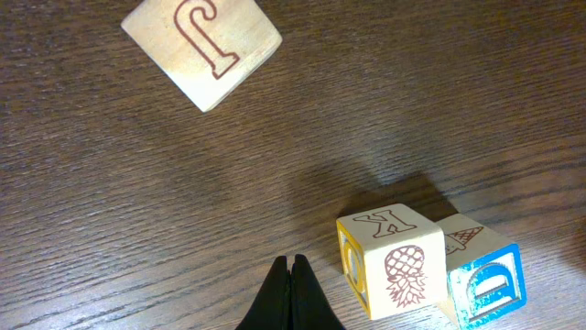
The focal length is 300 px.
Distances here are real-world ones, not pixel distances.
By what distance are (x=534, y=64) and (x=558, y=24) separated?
0.019m

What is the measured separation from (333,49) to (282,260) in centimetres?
8.0

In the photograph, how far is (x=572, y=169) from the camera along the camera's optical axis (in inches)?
5.72

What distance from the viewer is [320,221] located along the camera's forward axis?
0.421 feet

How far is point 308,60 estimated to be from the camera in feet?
0.373

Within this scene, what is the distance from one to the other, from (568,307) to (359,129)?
6.36 inches

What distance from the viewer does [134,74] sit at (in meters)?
0.105

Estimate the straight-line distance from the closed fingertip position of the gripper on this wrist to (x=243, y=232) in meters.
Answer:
0.035

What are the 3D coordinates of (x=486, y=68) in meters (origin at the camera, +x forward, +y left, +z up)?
(0.127, -0.083, 0.042)

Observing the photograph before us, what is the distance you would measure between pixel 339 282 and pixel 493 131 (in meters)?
0.098

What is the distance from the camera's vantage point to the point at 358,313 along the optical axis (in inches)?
5.58

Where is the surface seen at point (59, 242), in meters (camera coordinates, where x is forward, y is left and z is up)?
(0.112, 0.089, -0.029)

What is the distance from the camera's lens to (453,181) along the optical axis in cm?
13.5

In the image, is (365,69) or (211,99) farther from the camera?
(365,69)

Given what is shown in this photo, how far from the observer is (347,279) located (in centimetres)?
12.8

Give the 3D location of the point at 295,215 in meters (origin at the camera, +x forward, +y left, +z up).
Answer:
(0.126, -0.001, -0.021)

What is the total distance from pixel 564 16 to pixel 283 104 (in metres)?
0.128

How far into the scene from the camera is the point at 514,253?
111 mm

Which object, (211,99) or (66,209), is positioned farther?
(66,209)

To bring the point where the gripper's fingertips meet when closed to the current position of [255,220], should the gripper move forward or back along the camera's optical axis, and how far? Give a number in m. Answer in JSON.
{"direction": "forward", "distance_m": 0.028}

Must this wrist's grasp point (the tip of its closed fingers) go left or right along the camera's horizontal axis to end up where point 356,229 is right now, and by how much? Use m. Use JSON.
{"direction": "right", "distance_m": 0.025}

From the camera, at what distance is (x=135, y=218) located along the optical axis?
11.5cm

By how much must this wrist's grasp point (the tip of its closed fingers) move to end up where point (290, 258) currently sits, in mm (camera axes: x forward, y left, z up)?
(34, 0, -7)

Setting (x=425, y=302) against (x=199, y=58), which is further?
(x=425, y=302)
